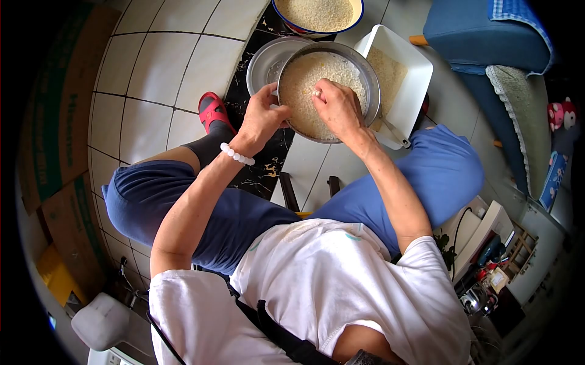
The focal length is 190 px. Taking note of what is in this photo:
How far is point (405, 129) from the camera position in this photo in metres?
0.48

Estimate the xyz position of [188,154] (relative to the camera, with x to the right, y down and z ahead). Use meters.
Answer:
(-0.251, -0.065, 0.356)

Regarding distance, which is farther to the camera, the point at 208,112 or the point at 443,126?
the point at 208,112

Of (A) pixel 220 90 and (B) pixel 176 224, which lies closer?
(B) pixel 176 224

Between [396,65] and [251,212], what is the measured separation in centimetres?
65.7

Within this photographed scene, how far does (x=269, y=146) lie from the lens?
628 mm

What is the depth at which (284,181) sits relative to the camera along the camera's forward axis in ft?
2.08

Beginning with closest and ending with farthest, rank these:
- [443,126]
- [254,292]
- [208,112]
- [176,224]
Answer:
1. [176,224]
2. [254,292]
3. [443,126]
4. [208,112]

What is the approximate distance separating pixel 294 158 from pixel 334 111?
390 mm

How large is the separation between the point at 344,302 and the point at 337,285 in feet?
0.10

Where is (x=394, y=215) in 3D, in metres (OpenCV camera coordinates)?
(0.167, 0.058, 0.301)

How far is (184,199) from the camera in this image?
224mm

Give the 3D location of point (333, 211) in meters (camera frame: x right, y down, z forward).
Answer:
(0.073, 0.064, 0.421)

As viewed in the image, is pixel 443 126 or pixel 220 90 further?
pixel 220 90

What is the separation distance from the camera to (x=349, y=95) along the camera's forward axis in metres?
0.26

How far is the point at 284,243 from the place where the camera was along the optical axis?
314mm

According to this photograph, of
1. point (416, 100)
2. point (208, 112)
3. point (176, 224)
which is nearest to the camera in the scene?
point (176, 224)

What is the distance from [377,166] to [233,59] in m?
0.59

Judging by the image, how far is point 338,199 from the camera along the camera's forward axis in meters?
0.44

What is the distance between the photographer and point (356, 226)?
351 mm

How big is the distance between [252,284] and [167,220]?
172mm

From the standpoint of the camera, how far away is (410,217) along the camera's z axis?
27.8 cm

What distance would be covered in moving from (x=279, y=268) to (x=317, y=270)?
0.06 metres
